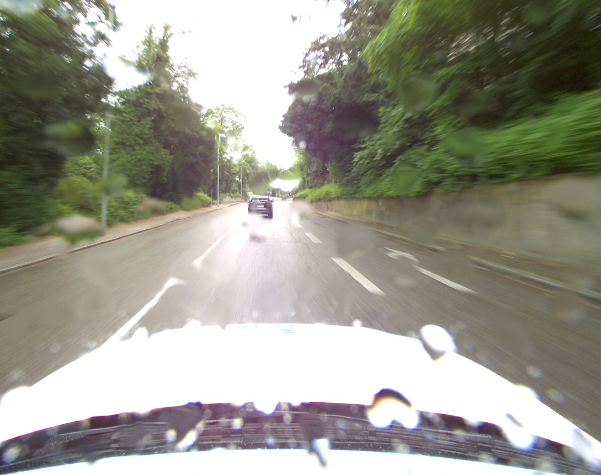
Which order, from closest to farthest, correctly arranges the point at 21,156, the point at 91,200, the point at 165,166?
the point at 21,156 < the point at 91,200 < the point at 165,166

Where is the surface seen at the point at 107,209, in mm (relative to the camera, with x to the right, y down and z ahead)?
(-10119, -1392, 16593)

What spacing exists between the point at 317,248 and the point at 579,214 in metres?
5.72

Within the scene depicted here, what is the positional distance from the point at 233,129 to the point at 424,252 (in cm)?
6656

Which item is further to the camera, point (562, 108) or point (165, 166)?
point (165, 166)

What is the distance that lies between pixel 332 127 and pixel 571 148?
15.0 m

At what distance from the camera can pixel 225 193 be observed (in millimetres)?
67527

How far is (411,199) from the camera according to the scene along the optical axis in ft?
49.0

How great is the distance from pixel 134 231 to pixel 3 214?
561 cm

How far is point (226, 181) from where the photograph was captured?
6138 cm

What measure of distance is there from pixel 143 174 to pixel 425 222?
18671 millimetres

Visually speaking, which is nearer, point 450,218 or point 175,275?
point 175,275

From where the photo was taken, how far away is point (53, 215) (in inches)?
519

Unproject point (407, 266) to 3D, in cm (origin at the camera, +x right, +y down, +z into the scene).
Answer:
(223, 58, 773)

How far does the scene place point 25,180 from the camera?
34.0 ft

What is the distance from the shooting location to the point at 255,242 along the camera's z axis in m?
11.2

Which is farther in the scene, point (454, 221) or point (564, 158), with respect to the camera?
point (454, 221)

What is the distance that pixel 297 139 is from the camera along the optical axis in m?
23.9

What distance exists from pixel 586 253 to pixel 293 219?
52.1 feet

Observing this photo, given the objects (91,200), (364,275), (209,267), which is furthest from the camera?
(91,200)

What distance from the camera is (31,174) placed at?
1055 cm

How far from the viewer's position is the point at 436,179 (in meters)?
12.8

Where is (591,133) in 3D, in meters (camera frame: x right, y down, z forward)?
(5.17, -1.88, 6.54)
